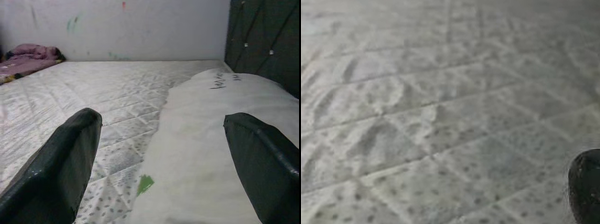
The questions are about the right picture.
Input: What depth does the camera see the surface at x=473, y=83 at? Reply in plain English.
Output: 0.697 m or so.
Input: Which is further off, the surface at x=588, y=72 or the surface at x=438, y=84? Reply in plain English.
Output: My answer is the surface at x=588, y=72.
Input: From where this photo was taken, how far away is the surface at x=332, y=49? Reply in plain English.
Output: That's 0.726 m.
